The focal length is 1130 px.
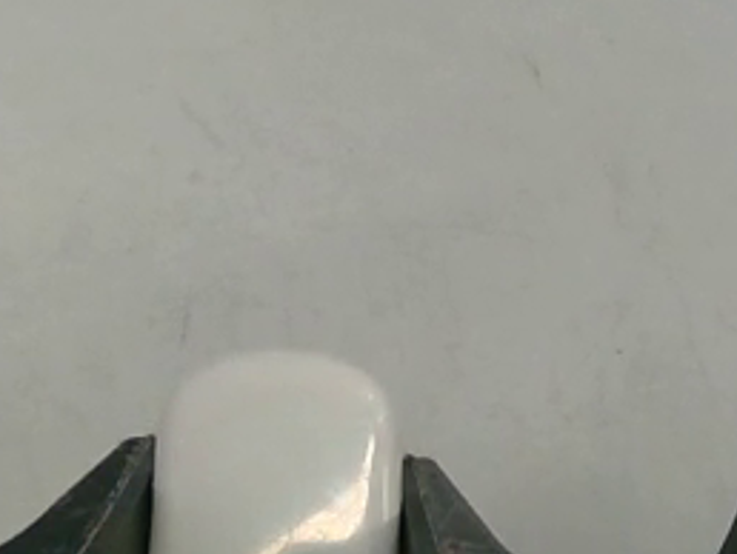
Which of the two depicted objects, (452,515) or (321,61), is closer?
(452,515)

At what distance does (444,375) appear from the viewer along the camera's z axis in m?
0.406

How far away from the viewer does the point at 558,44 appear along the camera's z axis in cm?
52.1

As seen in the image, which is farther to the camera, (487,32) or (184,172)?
(487,32)

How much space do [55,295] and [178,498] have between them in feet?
0.829

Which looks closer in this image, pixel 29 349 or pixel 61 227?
pixel 29 349

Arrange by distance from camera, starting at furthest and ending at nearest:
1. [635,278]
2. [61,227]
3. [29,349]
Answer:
1. [635,278]
2. [61,227]
3. [29,349]

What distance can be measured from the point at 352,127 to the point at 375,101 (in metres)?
0.018

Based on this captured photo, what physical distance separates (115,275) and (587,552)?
0.190 metres

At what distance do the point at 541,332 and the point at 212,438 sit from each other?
32.7 centimetres

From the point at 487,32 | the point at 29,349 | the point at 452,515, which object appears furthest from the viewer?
the point at 487,32

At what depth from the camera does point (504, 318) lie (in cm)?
43.1

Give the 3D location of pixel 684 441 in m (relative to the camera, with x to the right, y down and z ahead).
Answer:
(0.122, 0.064, 0.440)

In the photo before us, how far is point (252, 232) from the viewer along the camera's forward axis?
40.1 cm

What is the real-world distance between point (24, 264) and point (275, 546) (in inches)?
10.37

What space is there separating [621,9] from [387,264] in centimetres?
21.4

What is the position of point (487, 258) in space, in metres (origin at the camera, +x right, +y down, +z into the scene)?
(0.046, -0.007, 0.442)

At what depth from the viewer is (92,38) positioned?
0.411 m

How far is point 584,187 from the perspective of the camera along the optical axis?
484 millimetres

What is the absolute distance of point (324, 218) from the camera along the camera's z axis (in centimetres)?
41.7

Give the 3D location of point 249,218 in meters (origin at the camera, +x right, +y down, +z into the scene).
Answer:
(-0.043, -0.020, 0.403)

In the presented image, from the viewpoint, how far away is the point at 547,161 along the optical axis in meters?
0.481

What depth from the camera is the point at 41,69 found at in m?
0.395
